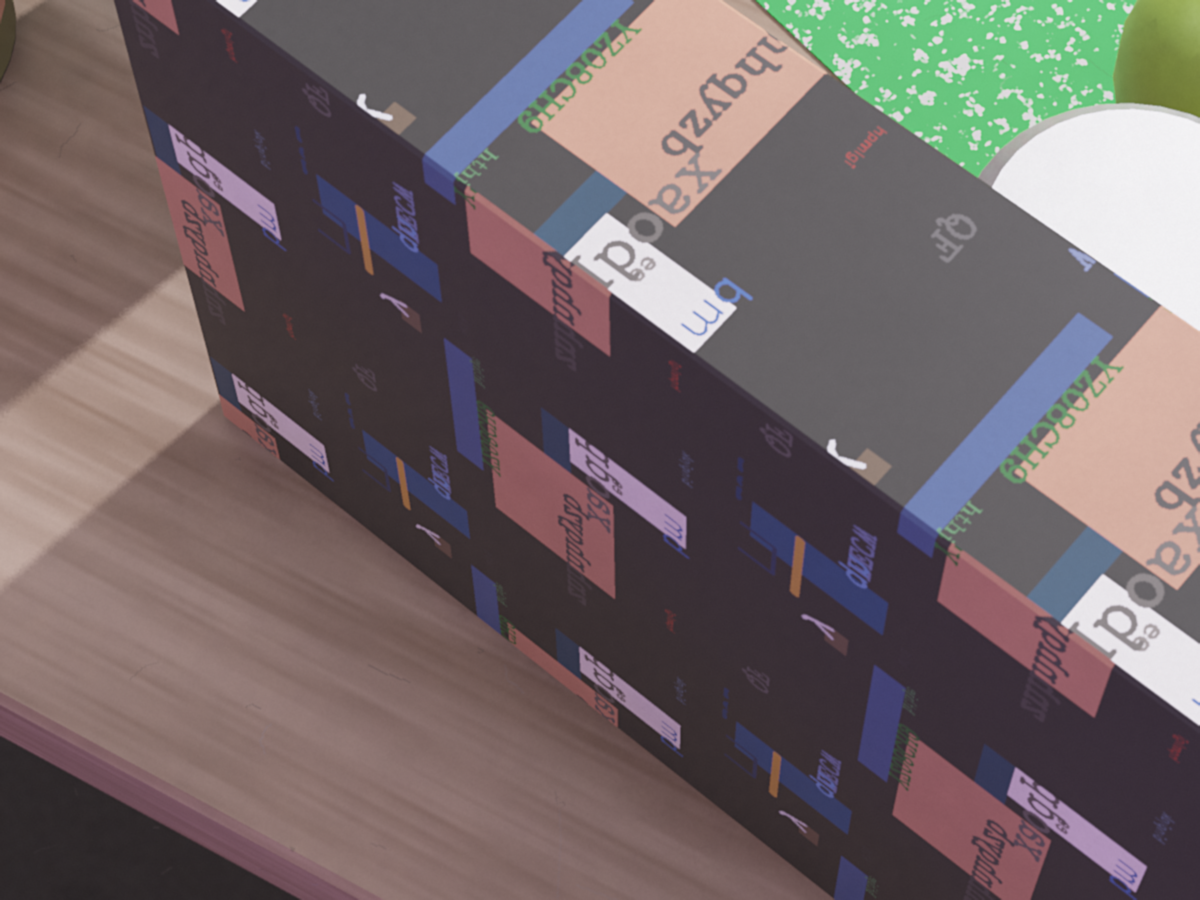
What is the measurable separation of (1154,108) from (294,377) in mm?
184

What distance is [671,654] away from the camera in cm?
60.1

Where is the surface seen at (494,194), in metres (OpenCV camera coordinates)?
(-0.017, -0.042, 0.501)

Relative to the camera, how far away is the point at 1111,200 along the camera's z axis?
0.577 metres

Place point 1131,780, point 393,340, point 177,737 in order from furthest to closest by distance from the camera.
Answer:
point 177,737, point 393,340, point 1131,780

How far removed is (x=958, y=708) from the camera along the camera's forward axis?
51.8cm

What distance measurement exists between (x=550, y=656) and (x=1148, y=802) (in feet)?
0.634

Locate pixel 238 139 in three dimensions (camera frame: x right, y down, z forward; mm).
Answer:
(-66, -56, 558)

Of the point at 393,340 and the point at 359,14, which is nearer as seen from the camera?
the point at 359,14

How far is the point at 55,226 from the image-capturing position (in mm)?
720

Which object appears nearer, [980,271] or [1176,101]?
[980,271]

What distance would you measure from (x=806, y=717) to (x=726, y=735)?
0.043 meters

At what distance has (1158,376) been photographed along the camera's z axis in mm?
485

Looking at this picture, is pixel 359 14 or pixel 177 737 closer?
pixel 359 14

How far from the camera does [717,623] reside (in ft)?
1.868

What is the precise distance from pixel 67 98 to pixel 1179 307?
29.4 centimetres

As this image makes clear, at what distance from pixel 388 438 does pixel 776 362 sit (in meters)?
0.156

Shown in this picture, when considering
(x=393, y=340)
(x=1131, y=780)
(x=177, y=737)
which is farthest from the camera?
(x=177, y=737)

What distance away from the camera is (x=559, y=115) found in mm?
508

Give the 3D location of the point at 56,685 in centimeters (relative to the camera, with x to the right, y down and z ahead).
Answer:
(-11.8, 5.1, 66.8)

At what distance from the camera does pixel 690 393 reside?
499 millimetres

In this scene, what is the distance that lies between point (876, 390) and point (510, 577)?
16.8 centimetres

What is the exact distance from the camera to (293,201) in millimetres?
562
